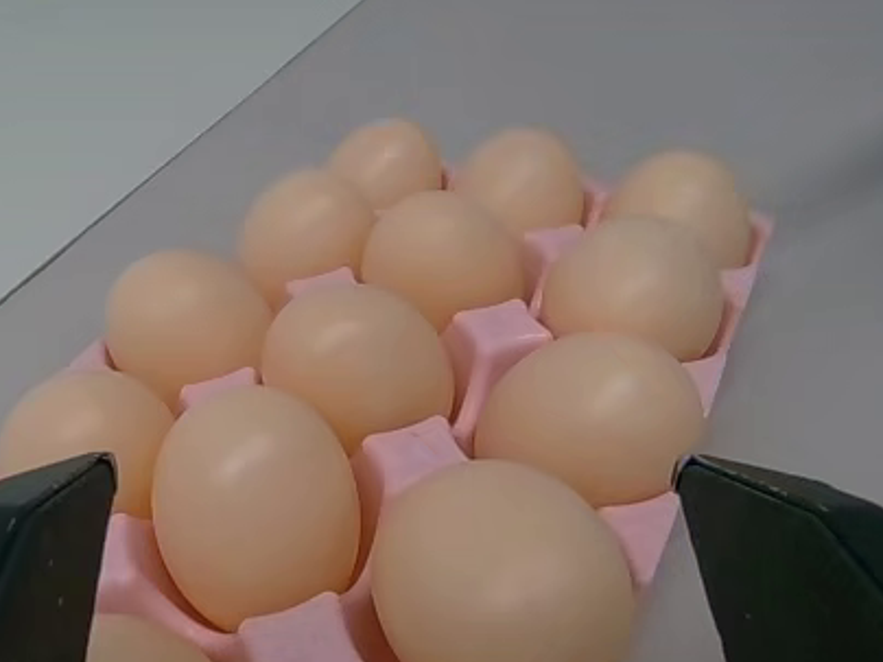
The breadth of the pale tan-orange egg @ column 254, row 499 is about 4 cm.
